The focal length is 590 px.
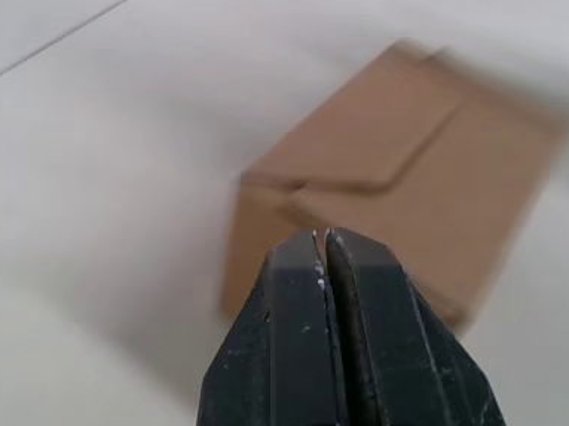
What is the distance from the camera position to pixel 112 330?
0.619 ft

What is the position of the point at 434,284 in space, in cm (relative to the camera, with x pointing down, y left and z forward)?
(1.6, -3.4, 13.3)

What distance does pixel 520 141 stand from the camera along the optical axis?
187 millimetres

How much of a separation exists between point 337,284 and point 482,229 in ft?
0.299

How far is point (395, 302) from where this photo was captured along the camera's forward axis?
0.226ft

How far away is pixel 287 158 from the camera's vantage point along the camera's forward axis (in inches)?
6.00

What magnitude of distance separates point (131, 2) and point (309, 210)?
252 millimetres

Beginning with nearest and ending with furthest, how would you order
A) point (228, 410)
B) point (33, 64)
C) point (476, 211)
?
point (228, 410), point (476, 211), point (33, 64)

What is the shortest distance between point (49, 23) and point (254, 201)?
0.747 feet

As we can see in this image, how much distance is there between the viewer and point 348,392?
0.063 metres

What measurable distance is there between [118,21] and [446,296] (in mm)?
260

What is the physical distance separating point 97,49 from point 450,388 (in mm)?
283

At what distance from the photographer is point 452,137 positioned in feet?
0.592

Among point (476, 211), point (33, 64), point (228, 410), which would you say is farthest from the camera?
point (33, 64)

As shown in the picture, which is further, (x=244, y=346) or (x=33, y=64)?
(x=33, y=64)

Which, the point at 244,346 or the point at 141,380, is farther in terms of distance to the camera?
the point at 141,380

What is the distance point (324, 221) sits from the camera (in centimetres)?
13.6

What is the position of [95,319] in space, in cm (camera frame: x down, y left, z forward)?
(3.5, 6.2, 19.1)

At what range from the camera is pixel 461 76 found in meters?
0.209

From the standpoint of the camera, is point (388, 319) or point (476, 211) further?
point (476, 211)

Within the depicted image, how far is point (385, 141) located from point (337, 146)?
1.6 centimetres

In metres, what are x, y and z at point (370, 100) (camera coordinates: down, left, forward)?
(-0.036, -0.027, 0.187)

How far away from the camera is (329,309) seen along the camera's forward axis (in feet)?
0.228
